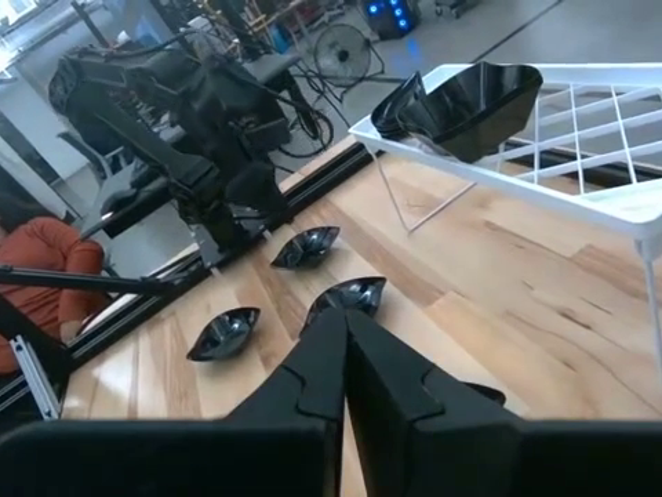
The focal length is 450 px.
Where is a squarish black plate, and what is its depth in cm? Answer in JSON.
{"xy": [225, 336], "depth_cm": 54.0}
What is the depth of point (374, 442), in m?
0.078
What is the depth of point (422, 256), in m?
0.489
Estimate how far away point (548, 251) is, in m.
0.413
